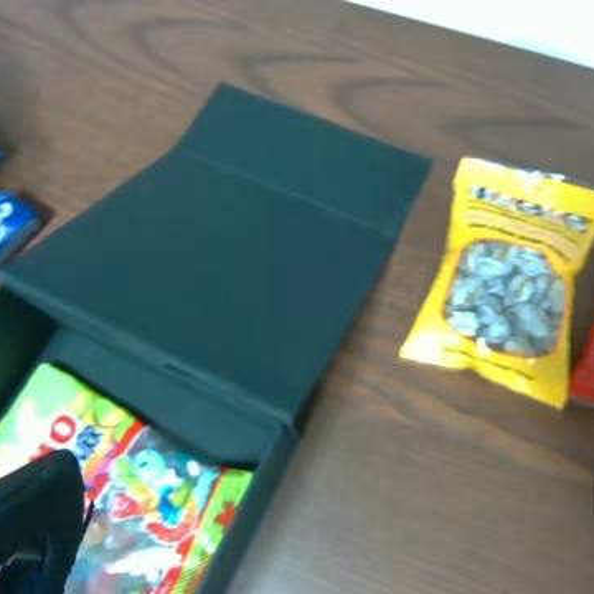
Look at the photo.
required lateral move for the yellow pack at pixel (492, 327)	right
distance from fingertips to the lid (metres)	0.276
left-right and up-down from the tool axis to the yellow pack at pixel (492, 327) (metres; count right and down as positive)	[0.104, 0.099]
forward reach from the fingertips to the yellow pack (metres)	0.248
